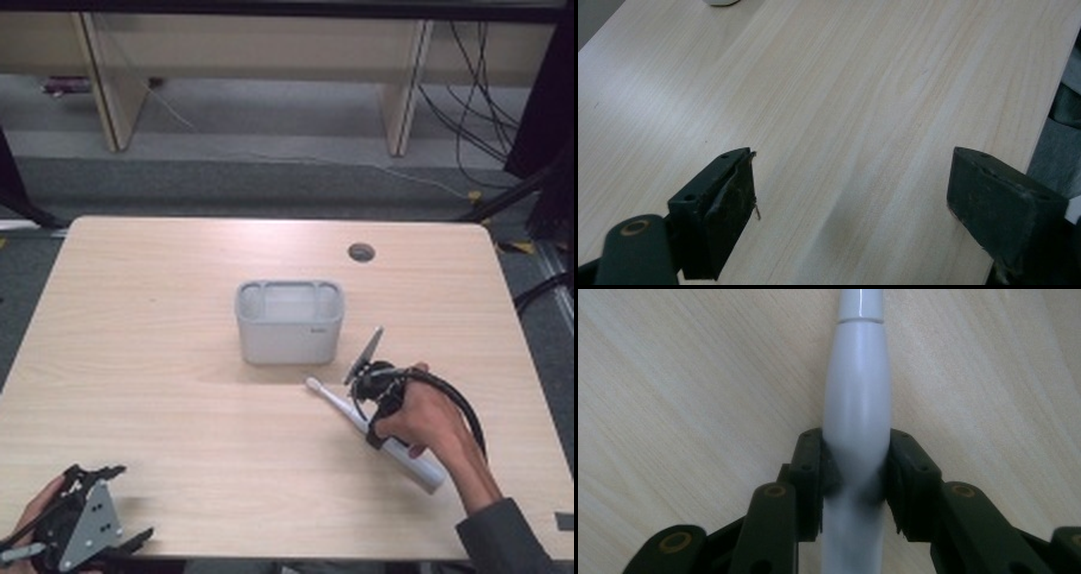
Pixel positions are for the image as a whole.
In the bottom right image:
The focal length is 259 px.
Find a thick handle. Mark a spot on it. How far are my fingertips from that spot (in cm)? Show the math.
Where the fingertips would meet: pixel (849, 446), depth ≈ 11.2 cm
Thick handle: pixel (857, 396), depth ≈ 8.0 cm
Ahead = object depth − fingertip depth = 8.0 − 11.2 = -3.2 cm
Right of the fingertips ≈ 0.0 cm
Down from the fingertips ≈ -1.7 cm
Distance = √(ahead² + right² + down²) = √((-3.2)² + 0.0² + (-1.7)²) = 3.6 cm
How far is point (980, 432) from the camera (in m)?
0.110
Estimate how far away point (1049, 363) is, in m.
0.102
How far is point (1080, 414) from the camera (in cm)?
10.6
